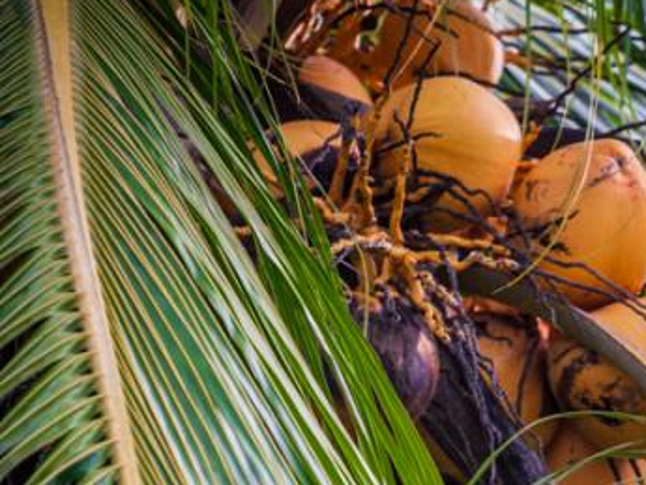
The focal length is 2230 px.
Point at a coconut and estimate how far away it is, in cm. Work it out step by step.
Pixel: (592, 220)
Opposite edges: (558, 150), (630, 293)
Size in the image = sqrt((630 - 558)^2 + (293 - 150)^2) = 160 px
Physical size ≈ 19.0 cm
Depth = focal length * physical size / size in the image = 2230 * 19.0 / 160 = 264.8 cm
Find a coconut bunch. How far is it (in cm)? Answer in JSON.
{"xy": [555, 244], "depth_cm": 261.4}
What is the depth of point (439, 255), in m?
2.467
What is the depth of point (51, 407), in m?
1.915
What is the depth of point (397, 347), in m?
2.452
